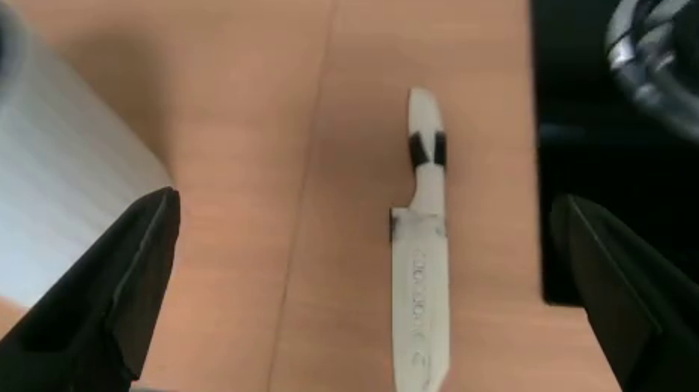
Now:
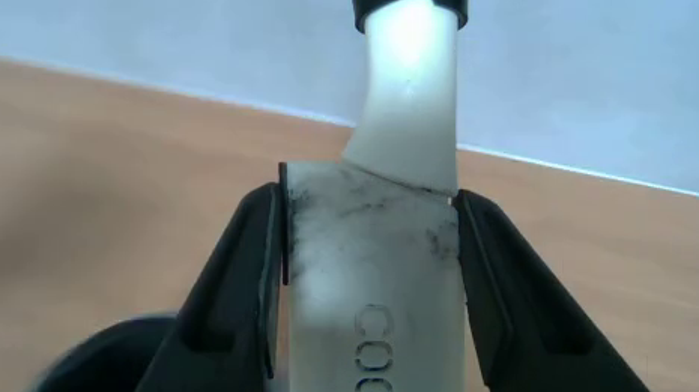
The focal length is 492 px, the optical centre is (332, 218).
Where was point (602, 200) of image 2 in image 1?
out of view
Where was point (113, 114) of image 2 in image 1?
out of view
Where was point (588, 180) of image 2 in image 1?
out of view
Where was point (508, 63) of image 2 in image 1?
out of view
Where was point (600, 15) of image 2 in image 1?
out of view
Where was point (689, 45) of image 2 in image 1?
out of view
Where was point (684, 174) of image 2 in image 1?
out of view
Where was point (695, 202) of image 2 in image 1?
out of view
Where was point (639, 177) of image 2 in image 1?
out of view
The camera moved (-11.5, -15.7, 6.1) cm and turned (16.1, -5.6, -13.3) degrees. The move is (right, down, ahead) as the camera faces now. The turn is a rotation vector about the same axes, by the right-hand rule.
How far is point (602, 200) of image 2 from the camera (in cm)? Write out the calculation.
Same point in image 1: out of view, so can't triangulate
Estimated depth ≈ 56.1 cm
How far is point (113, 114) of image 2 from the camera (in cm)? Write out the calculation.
Same point in image 1: out of view, so can't triangulate
Estimated depth ≈ 74.0 cm
